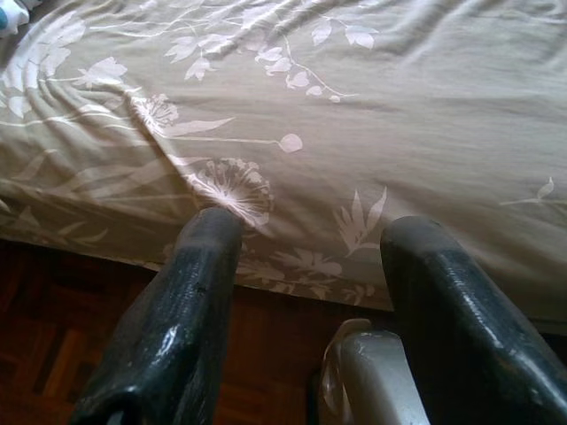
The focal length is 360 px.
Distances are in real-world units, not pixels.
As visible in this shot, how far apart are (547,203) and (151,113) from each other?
380 millimetres

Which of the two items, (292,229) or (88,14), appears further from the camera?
(88,14)

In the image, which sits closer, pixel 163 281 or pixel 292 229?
pixel 163 281

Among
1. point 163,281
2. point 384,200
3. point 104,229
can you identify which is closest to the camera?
point 163,281

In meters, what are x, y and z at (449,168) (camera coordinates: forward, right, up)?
(0.316, 0.149, 0.038)

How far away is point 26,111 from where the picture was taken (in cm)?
38.3

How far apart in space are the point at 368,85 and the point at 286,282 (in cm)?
25.4

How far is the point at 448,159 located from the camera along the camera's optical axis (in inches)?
12.55

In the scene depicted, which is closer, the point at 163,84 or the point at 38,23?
the point at 163,84

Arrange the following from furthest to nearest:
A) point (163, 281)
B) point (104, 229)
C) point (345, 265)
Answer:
point (104, 229)
point (345, 265)
point (163, 281)

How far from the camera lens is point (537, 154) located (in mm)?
312

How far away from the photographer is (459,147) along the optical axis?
0.322 meters

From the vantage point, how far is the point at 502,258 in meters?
0.312

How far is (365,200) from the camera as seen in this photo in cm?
32.4

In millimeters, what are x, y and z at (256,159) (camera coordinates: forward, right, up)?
(343, -26, 49)

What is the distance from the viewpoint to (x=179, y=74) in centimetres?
38.0

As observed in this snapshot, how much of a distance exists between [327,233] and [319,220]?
0.015 m

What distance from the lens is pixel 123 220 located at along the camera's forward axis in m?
0.385

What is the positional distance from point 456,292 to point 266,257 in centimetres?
33.6

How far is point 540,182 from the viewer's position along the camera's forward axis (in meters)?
0.303

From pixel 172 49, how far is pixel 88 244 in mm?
261

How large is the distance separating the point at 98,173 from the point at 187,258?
0.349 meters

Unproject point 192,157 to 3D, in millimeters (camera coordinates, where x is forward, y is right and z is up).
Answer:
(349, -90, 53)
